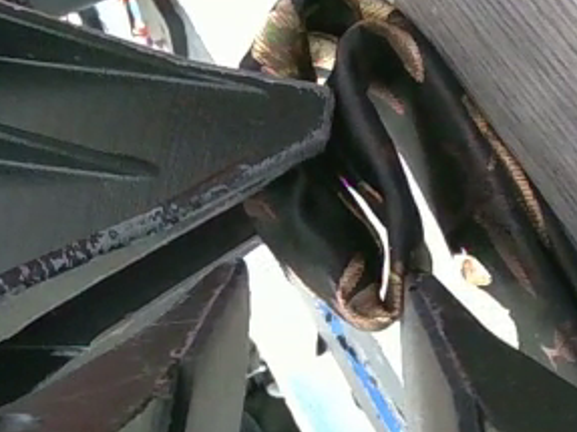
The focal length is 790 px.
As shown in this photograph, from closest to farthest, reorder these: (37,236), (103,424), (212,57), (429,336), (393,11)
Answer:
(103,424), (429,336), (37,236), (393,11), (212,57)

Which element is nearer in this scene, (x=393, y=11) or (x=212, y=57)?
(x=393, y=11)

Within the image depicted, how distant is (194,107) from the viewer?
0.491ft

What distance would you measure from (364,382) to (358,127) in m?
0.258

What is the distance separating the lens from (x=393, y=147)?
0.501 feet

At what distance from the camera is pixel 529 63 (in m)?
0.128

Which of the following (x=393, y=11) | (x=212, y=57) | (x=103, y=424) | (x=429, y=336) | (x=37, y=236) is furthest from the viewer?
(x=212, y=57)

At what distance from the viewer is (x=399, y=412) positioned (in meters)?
0.362

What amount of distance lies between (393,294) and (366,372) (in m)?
0.241

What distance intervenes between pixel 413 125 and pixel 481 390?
0.292 feet

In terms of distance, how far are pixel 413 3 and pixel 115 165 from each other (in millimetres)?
67

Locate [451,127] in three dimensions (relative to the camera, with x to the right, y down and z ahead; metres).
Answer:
(0.032, -0.018, 0.153)

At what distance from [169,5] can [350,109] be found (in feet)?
0.967

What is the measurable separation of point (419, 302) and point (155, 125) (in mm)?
60

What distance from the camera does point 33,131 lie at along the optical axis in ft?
0.487

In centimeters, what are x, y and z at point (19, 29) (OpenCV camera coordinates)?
(-5.0, -3.5, 14.8)

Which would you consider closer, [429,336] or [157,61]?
[429,336]

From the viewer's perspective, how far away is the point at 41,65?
154 millimetres

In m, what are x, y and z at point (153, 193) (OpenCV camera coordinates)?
(-0.024, -0.004, 0.142)

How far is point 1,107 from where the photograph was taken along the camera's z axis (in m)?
0.151

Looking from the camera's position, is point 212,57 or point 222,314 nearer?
point 222,314

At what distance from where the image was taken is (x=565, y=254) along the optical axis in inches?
5.54

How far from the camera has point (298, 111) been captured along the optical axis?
0.149 m
